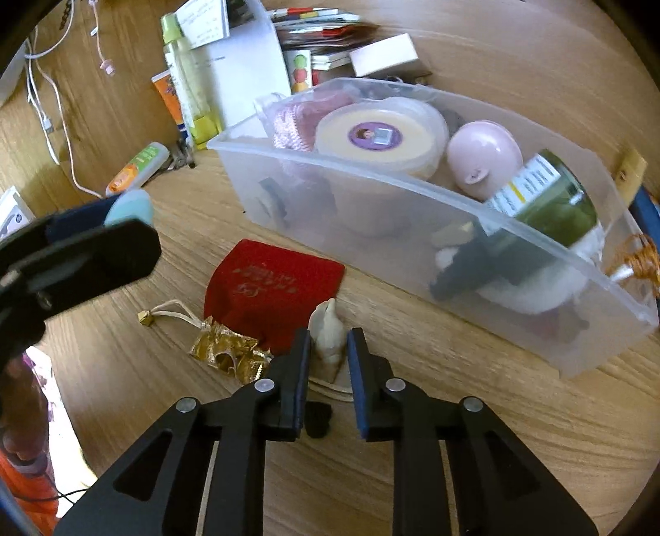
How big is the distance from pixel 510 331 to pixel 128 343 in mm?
245

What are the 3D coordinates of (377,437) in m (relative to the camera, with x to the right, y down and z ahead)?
(0.015, 0.048, 0.063)

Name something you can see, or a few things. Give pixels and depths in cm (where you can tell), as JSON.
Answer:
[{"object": "red velvet pouch", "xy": [268, 284], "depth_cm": 14.7}, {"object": "green jar", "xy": [548, 198]}, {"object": "pink ball", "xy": [482, 158], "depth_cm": 13.9}, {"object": "bin", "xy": [412, 205], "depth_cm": 8.9}, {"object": "small cream figurine", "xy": [328, 332], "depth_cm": 11.8}, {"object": "round yellow tub", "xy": [380, 136], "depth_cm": 11.9}]

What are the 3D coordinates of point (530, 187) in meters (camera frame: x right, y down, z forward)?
(0.079, -0.033, 0.070)

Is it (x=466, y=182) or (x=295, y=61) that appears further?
(x=295, y=61)

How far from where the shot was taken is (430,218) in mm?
88

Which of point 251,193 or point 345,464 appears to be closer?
point 345,464

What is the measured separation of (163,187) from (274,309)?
24.8cm

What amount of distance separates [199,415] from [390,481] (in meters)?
0.089

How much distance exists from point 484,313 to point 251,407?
0.114m

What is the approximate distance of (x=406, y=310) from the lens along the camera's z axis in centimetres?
13.6

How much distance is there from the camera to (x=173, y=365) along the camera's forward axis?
0.425ft

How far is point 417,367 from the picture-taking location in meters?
0.117

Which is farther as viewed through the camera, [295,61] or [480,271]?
[295,61]

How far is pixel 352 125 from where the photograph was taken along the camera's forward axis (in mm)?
125

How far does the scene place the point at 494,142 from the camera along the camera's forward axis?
0.429 feet

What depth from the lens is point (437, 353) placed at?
0.119 meters

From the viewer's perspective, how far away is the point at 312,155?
0.100m
